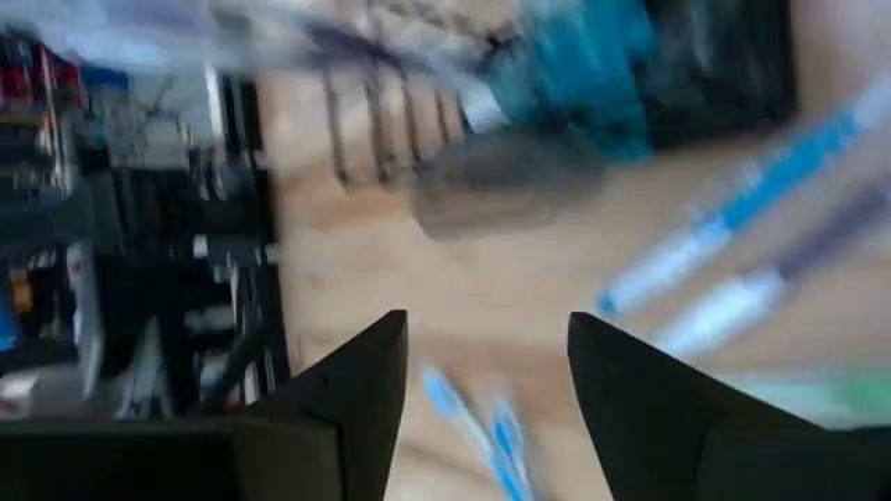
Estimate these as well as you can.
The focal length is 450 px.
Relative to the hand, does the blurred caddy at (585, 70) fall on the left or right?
Right, as far as I can tell.

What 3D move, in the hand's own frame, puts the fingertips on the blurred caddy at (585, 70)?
Move 4.3cm to the right, 6.0cm up and 9.2cm forward.

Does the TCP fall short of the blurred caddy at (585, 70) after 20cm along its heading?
no

